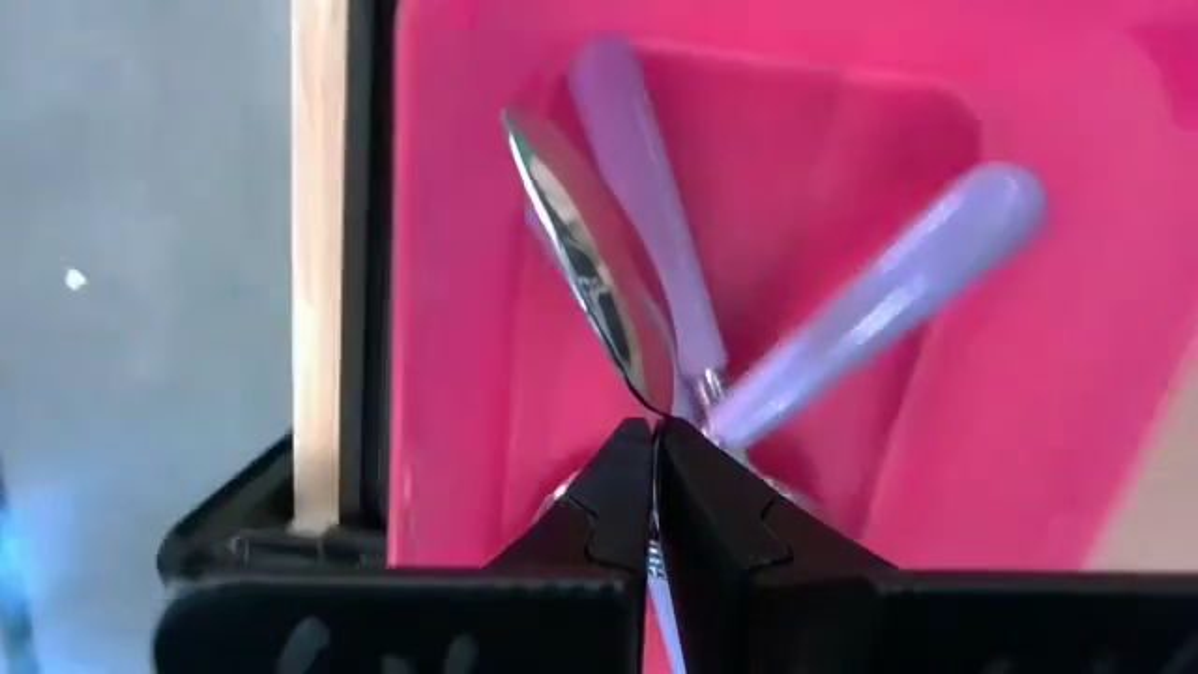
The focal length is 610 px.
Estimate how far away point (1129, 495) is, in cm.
16.1
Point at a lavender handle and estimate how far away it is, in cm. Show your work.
Pixel: (609, 92)
Endpoints: (592, 40), (703, 372)
Size in pixels = sqrt((703 - 592)^2 + (372 - 40)^2) = 350 px
Real size ≈ 8.3 cm
Distance = focal length * real size / size in pixels = 610 * 8.3 / 350 = 14.5 cm
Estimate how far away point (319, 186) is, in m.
0.150
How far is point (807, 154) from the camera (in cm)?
14.5
